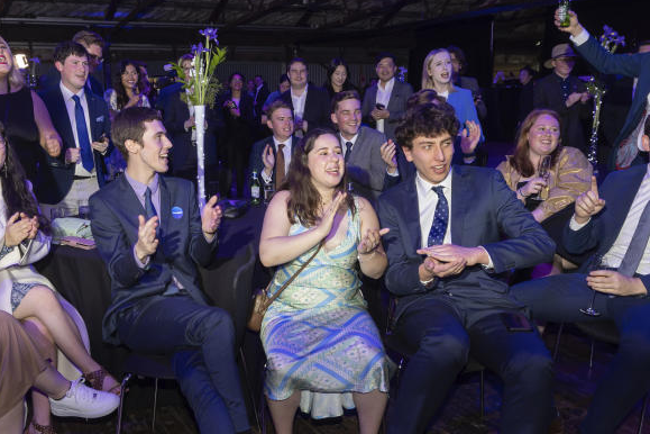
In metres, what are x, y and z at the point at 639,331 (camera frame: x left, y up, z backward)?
(-1.20, -0.44, -2.43)

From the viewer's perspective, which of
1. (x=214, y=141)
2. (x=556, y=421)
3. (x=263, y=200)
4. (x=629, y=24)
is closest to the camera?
(x=556, y=421)

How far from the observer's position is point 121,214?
8.48 feet

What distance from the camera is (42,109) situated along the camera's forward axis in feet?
11.4

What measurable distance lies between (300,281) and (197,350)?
0.51 m

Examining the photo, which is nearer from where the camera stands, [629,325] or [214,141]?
[629,325]

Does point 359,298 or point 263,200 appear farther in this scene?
point 263,200

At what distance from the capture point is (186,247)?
8.91 feet

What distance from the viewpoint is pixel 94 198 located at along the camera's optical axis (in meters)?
2.58

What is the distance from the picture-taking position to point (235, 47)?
19.1 meters

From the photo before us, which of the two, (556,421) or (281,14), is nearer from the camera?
(556,421)

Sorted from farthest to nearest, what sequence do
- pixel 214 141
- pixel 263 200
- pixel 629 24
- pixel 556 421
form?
pixel 629 24 > pixel 214 141 > pixel 263 200 > pixel 556 421

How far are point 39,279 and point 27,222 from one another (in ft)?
1.35

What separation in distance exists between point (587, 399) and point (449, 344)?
1390mm

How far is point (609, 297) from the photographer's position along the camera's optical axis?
8.85 ft

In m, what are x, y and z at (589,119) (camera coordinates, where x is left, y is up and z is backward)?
(-3.80, 1.38, -9.26)

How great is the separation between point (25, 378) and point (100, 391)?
39cm

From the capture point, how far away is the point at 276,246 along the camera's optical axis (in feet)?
8.08

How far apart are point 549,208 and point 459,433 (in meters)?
1.22

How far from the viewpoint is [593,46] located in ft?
12.6

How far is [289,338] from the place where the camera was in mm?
2389

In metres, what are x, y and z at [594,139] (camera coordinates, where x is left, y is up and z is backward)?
(-1.57, 0.44, -3.74)

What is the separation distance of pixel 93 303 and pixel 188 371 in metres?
0.79
